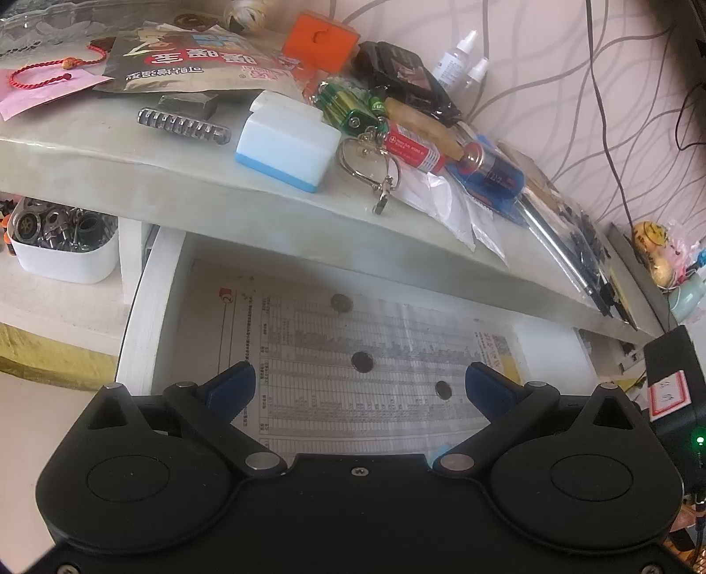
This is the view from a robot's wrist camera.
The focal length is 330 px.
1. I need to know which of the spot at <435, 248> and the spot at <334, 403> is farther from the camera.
The spot at <334, 403>
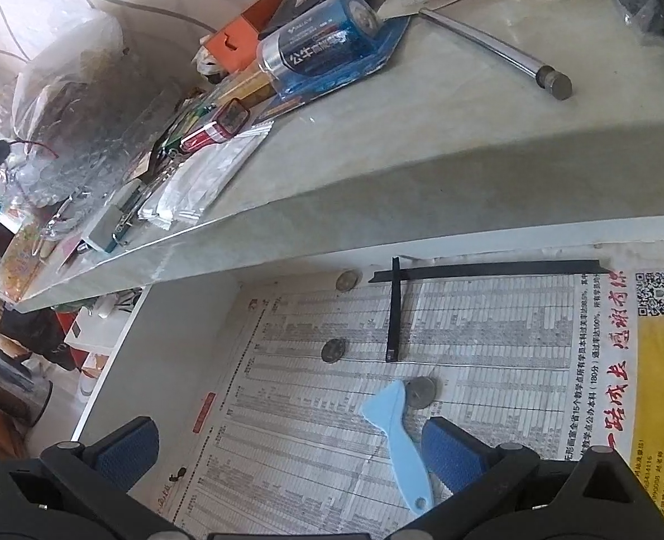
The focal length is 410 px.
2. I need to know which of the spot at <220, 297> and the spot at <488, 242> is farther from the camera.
The spot at <220, 297>
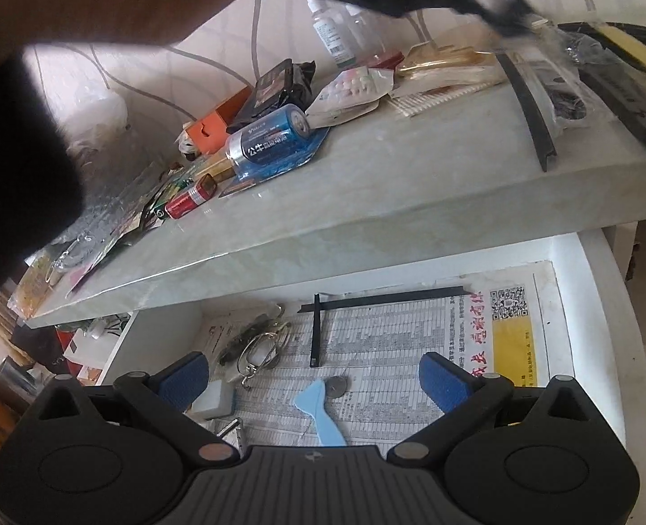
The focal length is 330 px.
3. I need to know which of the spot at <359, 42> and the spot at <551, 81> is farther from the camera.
The spot at <359, 42>
